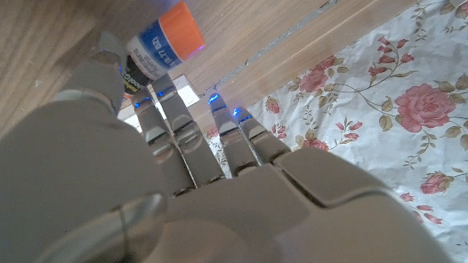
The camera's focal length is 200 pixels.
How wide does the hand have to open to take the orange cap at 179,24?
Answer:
approximately 1.7 centimeters
